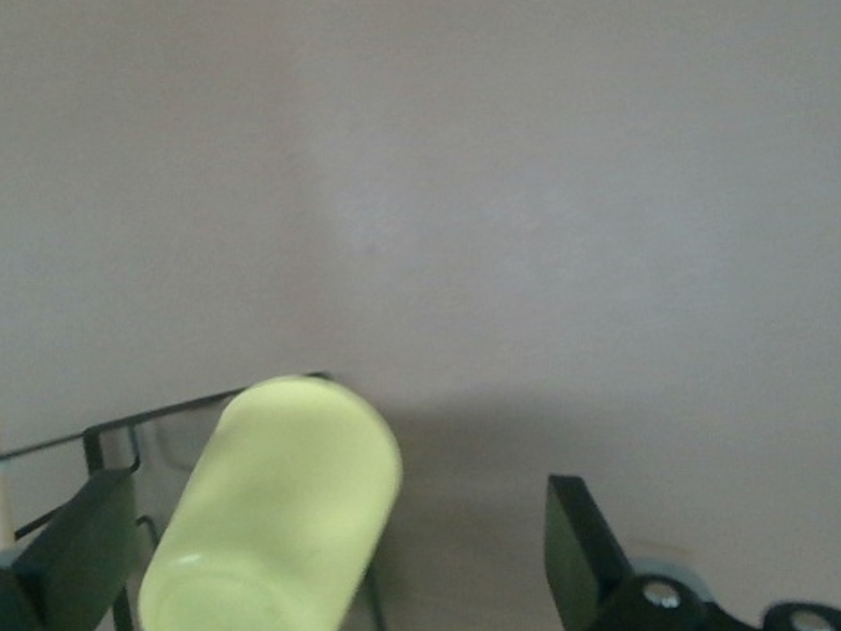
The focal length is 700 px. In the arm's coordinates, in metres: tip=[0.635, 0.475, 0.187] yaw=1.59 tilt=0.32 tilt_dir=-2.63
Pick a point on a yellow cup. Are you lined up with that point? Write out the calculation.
Yellow cup: pixel (277, 530)
Spot straight below the gripper: (379, 459)
Error right in the image ≈ -0.019 m
Error up in the image ≈ -0.012 m
Image right, in the arm's axes = (cos(yaw), sin(yaw)) = (cos(1.59), sin(1.59)) = (-0.019, 1.000)
Image up, in the arm's axes = (-sin(yaw), cos(yaw)) = (-1.000, -0.019)
Move = error right × image right + error up × image up = -0.019 × (-0.019, 1.000) + (-0.012) × (-1.000, -0.019) = (0.012, -0.019) m
New position = tip + move = (0.635, 0.475) + (0.012, -0.019) = (0.647, 0.456) m
Distance to move = √(0.012² + (-0.019)²) = 0.022 m
Lined up (within 0.02 m)? 0.022 ≥ 0.02, so no
